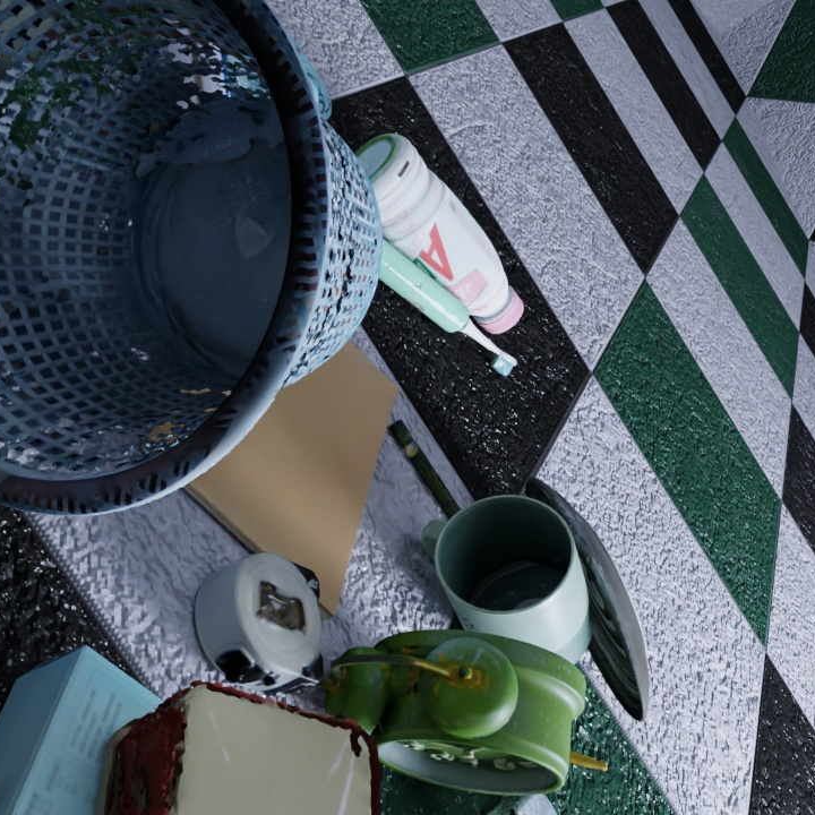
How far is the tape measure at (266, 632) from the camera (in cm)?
52.5
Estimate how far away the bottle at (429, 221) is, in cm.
84.2
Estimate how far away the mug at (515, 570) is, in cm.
66.0
